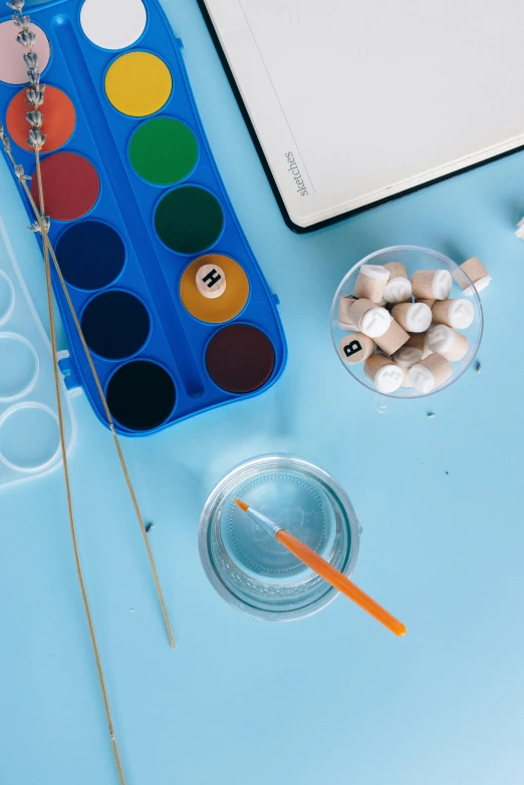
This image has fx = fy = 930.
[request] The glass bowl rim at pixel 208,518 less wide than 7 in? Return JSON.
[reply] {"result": true}
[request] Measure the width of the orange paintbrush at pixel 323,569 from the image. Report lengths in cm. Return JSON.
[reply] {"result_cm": 0.6}
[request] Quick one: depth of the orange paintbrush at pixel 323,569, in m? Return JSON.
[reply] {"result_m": 0.369}
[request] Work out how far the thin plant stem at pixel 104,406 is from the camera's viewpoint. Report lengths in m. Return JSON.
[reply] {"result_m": 0.403}
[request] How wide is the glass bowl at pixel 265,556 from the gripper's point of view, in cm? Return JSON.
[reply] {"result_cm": 7.2}
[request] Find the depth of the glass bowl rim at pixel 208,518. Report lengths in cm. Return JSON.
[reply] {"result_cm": 40.5}
